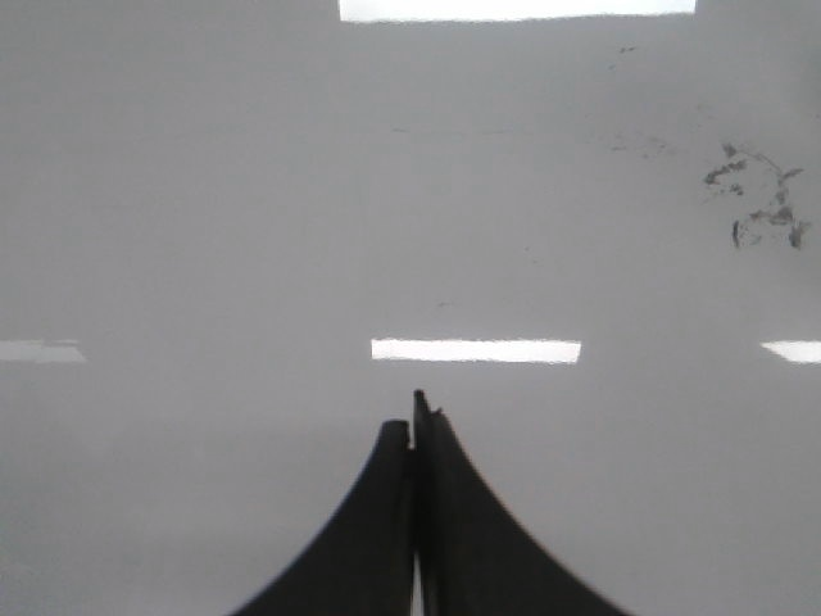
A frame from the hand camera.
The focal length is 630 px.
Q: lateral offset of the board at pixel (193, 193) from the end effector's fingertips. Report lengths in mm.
125 mm left

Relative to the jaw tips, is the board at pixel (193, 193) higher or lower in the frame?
higher

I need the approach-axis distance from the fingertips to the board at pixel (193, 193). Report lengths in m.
0.253 m

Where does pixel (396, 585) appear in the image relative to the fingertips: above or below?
below

